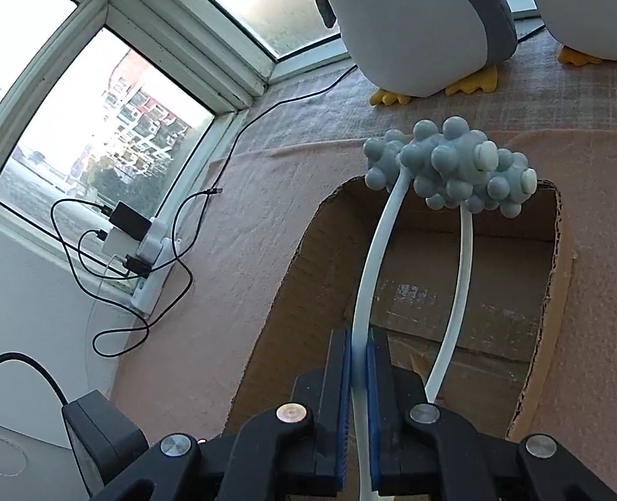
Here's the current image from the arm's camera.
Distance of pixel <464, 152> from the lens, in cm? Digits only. 11.6
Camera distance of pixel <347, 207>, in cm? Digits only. 28.1
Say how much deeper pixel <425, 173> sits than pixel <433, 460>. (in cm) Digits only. 6.2
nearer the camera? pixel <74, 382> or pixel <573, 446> pixel <573, 446>
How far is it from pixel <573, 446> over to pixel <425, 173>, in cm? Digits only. 16.4
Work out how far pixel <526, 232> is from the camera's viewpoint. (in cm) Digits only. 20.2
